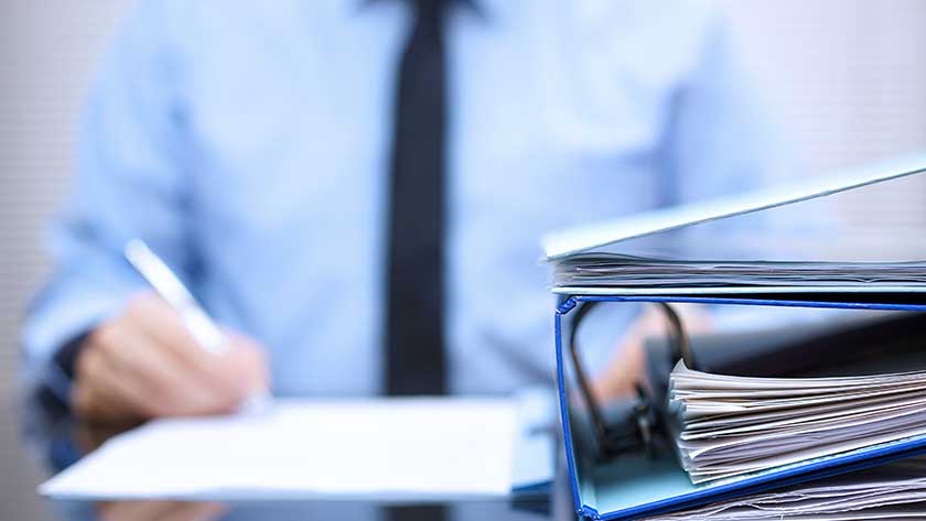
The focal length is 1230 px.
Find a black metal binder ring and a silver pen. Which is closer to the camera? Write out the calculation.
Black metal binder ring: pixel (643, 404), depth ≈ 50.6 cm
Silver pen: pixel (184, 305), depth ≈ 76.2 cm
Depths: 50.6 < 76.2
Closer: black metal binder ring
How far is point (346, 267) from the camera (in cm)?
93.9
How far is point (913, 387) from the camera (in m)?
0.436
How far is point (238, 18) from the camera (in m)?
0.973
